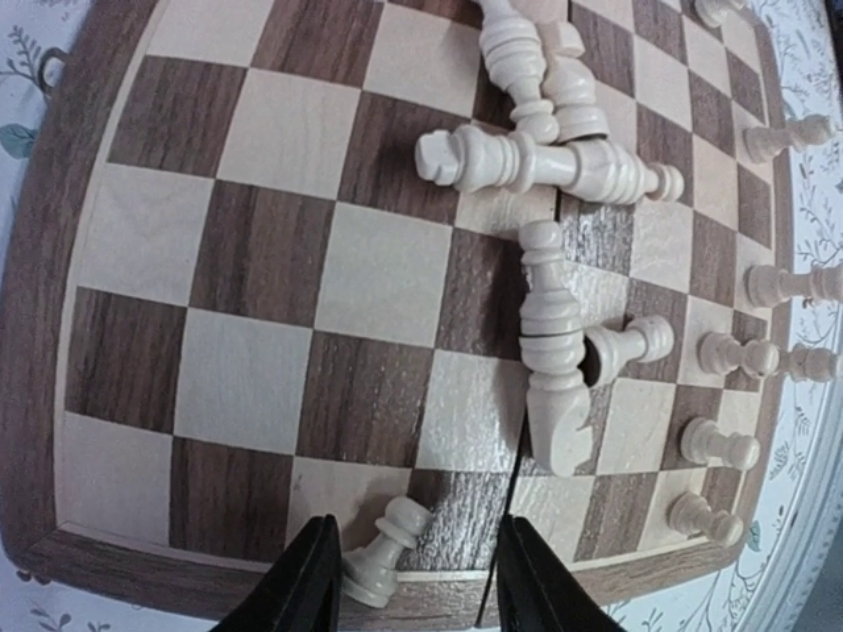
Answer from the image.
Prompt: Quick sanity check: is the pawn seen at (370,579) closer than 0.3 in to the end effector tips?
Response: no

